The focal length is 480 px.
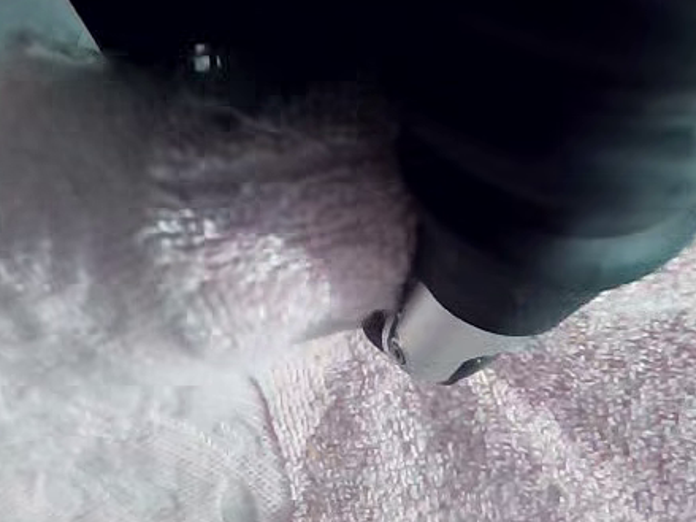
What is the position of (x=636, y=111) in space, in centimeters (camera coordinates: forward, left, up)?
(5.7, -3.5, 1.8)

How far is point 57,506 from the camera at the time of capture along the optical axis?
0.510 ft

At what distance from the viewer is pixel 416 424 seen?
0.128m

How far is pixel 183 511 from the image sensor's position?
152mm

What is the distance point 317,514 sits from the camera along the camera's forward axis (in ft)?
0.444

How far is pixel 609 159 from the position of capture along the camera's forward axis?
0.063m

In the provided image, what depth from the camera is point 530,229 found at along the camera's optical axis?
7.5cm

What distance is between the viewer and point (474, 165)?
0.075 meters

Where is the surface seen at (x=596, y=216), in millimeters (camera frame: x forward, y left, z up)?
(71, -37, 7)

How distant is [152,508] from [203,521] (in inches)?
0.70

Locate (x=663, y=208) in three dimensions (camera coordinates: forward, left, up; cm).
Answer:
(7.0, -4.7, 0.8)

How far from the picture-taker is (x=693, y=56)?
49mm

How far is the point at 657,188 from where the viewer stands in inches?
2.59
